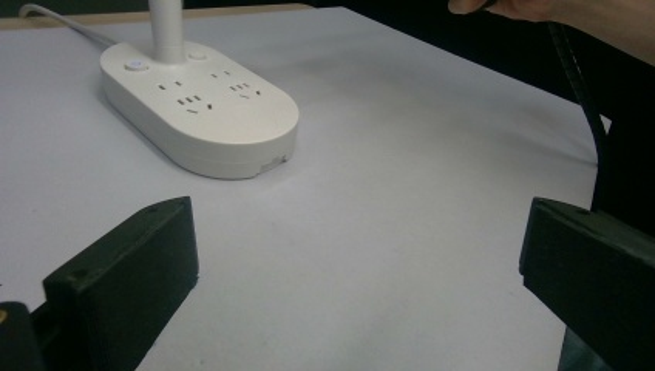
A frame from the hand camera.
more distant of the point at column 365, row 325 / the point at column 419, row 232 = the point at column 419, row 232
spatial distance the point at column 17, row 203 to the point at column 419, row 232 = 23.5 centimeters
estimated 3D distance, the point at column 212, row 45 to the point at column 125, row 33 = 9.1 centimeters
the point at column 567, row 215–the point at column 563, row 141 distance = 38.9 centimeters
